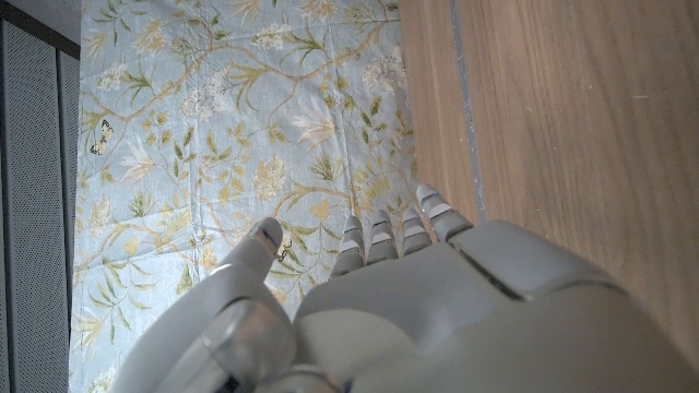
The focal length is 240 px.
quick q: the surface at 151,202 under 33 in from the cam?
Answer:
yes
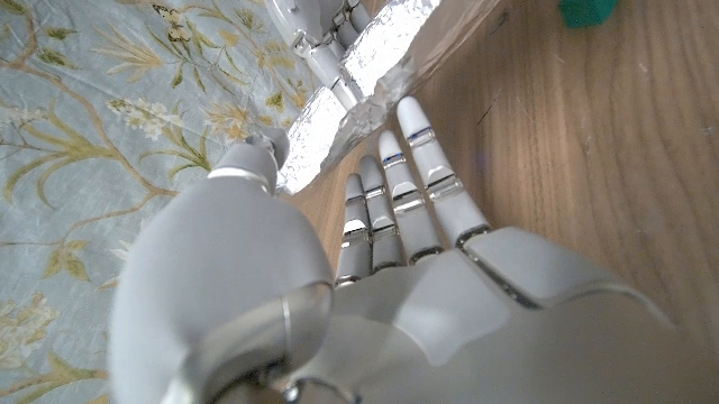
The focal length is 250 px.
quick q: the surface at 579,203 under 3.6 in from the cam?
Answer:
no
